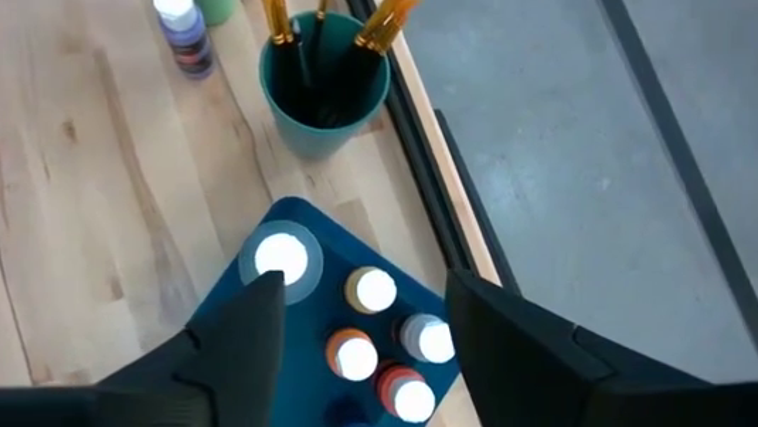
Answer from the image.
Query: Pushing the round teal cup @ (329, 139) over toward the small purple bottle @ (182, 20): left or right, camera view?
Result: left
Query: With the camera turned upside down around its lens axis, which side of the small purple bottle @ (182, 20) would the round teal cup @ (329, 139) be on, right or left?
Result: left
